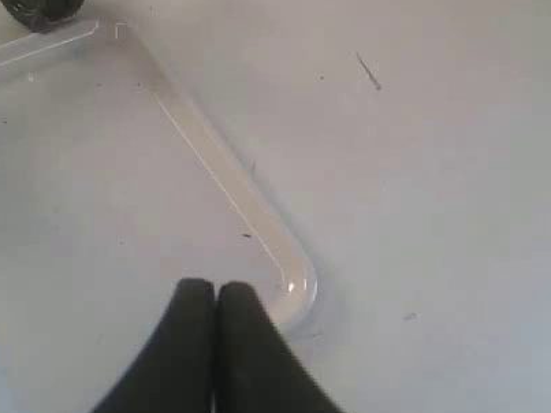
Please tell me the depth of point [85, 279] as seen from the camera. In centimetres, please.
~40.0 cm

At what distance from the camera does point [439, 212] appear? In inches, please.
~18.0 in

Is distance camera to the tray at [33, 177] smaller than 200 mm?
no

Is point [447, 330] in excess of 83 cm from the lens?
no

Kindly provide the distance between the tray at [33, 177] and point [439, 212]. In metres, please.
~0.267 m

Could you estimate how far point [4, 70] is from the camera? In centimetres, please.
~46.6 cm

